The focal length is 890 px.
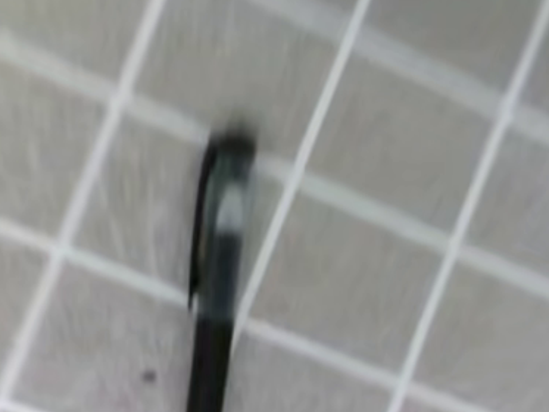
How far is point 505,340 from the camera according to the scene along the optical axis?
25.8 cm

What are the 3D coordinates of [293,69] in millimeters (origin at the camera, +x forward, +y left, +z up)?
(239, -5, 36)

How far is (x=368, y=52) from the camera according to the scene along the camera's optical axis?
0.246m

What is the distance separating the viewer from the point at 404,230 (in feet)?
0.818

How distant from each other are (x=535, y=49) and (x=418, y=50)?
37 mm

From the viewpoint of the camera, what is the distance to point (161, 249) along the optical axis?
8.93 inches

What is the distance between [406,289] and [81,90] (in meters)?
0.103

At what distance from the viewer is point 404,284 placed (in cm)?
24.9

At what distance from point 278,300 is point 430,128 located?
0.213ft

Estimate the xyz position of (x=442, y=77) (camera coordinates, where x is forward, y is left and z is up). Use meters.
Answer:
(0.253, -0.047, 0.036)

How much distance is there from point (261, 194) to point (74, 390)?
69 mm

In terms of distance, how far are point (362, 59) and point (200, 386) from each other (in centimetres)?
9.8

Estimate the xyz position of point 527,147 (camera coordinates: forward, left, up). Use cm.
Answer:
(26.2, -7.3, 1.7)

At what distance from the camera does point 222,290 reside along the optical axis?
227 mm

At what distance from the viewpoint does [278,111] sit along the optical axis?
0.238 metres

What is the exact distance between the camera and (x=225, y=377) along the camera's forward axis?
0.230m

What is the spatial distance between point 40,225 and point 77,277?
0.61 inches

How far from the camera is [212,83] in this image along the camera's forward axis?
232 mm
